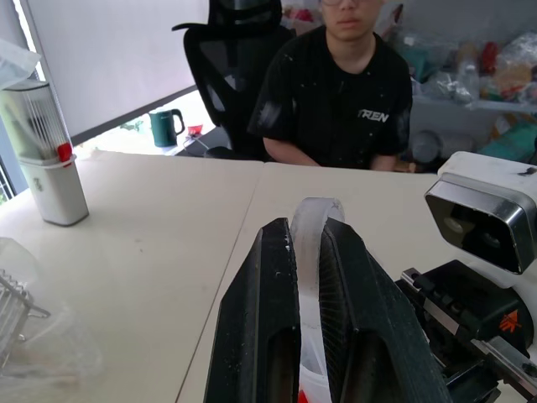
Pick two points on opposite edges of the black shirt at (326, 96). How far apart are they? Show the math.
True size ≈ 43.5 cm
Opposite edges: (263, 86), (410, 110)
Apparent size = √((410 - 263)² + (110 - 86)²) = 149 px
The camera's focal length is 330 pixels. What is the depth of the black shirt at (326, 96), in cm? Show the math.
Distance from the camera = focal length × true size / apparent size = 330 × 43.5 / 149 = 96.3 cm
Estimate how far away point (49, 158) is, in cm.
41.8
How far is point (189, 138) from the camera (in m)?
1.586
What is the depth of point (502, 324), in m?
0.142
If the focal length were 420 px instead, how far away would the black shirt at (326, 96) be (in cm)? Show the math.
Distance from the camera = focal length × true size / apparent size = 420 × 43.5 / 149 = 122.6 cm
